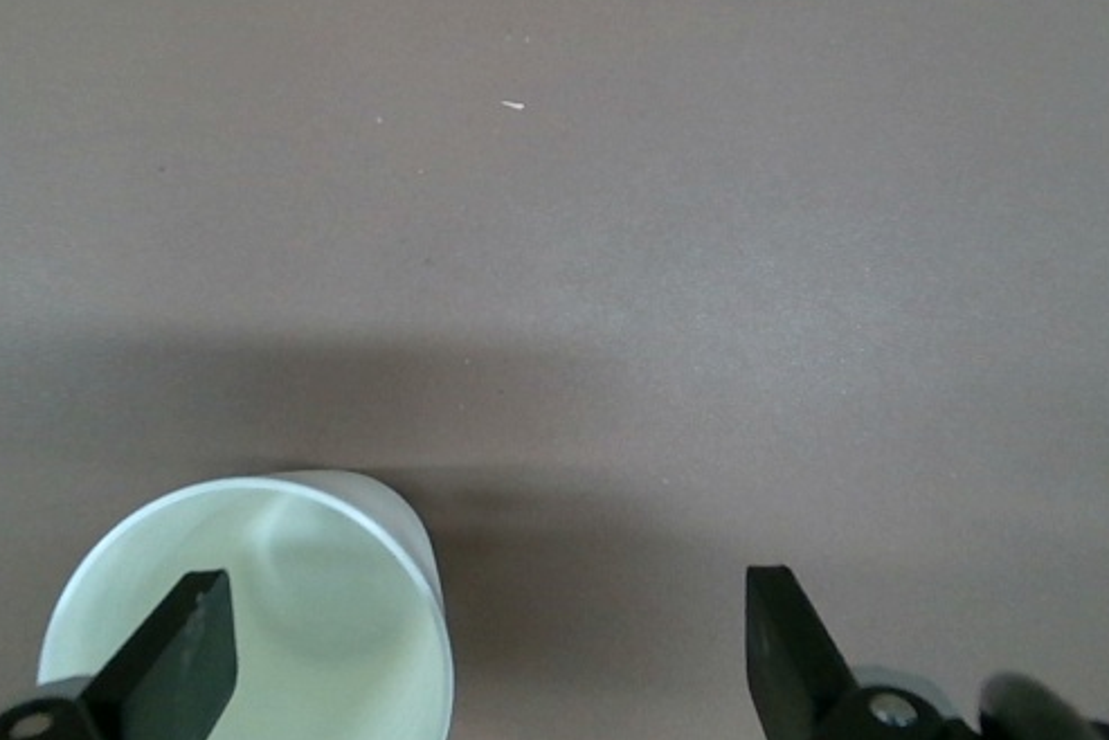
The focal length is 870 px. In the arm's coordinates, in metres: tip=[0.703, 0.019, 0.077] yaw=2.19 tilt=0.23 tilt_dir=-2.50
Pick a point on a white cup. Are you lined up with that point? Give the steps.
White cup: at (343, 702)
Going straight down, the gripper lands at: (506, 509)
Offset right in the image ≈ -0.042 m
Offset up in the image ≈ -0.046 m
Image right, in the arm's axes = (cos(yaw), sin(yaw)) = (cos(2.19), sin(2.19)) = (-0.580, 0.814)
Image up, in the arm's axes = (-sin(yaw), cos(yaw)) = (-0.814, -0.580)
Move = offset right × image right + offset up × image up = -0.042 × (-0.580, 0.814) + (-0.046) × (-0.814, -0.580) = (0.062, -0.008) m
New position = tip + move = (0.703, 0.019) + (0.062, -0.008) = (0.765, 0.011) m
Length of the move = √(0.062² + (-0.008)²) = 0.063 m
Lined up (within 0.02 m)? 0.063 ≥ 0.02, so no
